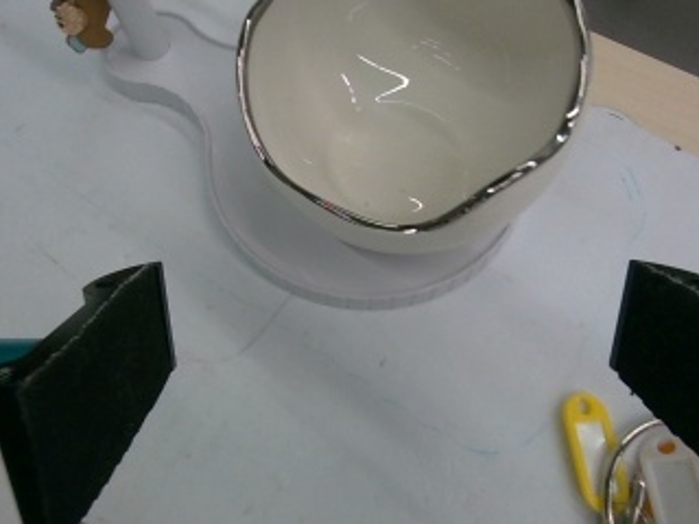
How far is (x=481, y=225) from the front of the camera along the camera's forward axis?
17.2 cm

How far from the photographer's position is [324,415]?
21.1 centimetres

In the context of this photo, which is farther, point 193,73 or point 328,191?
point 193,73

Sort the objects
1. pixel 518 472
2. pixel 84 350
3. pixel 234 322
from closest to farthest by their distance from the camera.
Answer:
pixel 84 350, pixel 518 472, pixel 234 322

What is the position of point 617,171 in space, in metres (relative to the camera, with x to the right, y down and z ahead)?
(0.145, -0.049, 0.259)

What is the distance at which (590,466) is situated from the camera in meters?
0.203

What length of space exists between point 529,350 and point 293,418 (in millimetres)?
113

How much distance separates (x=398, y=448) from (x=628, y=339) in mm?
136

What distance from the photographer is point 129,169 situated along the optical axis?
25.9cm

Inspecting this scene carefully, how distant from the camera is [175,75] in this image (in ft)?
0.875

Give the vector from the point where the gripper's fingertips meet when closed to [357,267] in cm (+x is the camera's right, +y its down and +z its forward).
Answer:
(-0.3, -0.4, 11.1)

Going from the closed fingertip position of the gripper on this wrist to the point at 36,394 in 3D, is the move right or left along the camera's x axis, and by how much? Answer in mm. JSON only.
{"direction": "left", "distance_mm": 45}

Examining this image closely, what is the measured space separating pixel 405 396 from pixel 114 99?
236 millimetres

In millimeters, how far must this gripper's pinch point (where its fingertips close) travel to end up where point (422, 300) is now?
119

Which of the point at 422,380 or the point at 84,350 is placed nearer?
the point at 84,350

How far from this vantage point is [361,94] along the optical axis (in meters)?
0.234

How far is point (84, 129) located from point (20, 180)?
4.4cm

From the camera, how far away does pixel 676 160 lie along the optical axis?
0.860 feet

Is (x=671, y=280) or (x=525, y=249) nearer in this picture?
(x=671, y=280)

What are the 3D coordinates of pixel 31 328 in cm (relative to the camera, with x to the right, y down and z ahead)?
(-15.4, 3.2, 22.5)

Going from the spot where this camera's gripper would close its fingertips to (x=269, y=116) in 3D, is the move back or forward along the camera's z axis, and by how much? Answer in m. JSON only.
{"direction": "forward", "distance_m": 0.082}

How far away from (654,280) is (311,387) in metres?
0.158

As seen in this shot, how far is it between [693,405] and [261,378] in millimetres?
172

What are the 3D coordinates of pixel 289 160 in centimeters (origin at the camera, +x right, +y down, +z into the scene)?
(-2.6, -4.4, 20.6)

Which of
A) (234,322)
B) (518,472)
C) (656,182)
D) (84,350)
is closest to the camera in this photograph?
(84,350)

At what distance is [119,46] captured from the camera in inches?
10.84

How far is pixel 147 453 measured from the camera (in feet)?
0.670
